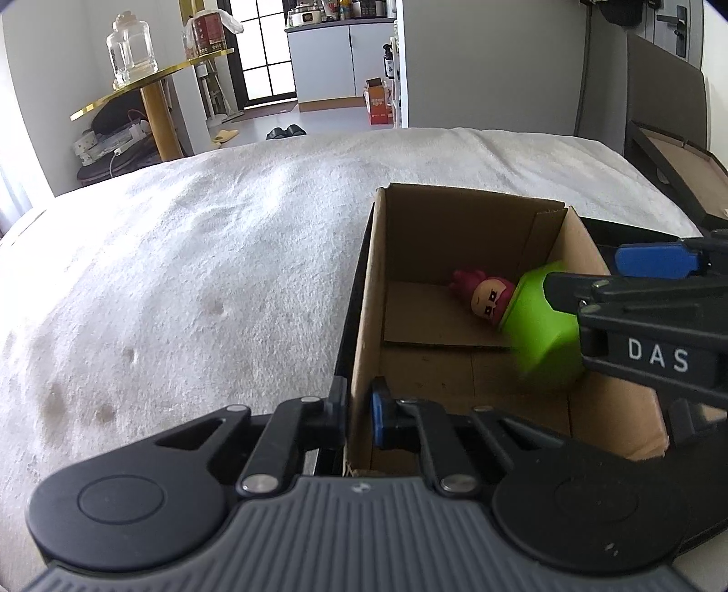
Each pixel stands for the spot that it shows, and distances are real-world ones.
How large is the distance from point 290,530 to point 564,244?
0.775ft

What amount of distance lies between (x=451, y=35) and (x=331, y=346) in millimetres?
1425

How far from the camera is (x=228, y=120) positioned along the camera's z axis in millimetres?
2440

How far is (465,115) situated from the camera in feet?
4.25

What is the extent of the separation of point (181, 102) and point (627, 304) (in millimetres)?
1728

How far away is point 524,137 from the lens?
544 mm

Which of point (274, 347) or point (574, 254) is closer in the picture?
point (574, 254)

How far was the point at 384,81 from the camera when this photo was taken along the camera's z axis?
1674 millimetres

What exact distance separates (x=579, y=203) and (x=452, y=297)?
11.51 inches

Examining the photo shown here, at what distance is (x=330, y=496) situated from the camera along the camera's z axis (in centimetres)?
5.6

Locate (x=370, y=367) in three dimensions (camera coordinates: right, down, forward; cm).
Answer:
(0.5, 2.7, 13.8)

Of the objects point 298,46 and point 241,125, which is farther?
point 241,125

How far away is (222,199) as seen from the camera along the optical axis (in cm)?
46.5

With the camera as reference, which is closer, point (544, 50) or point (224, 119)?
point (544, 50)

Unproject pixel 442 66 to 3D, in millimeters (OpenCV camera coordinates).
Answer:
(351, -989, 1134)

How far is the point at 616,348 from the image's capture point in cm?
8.1

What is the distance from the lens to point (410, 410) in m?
0.10

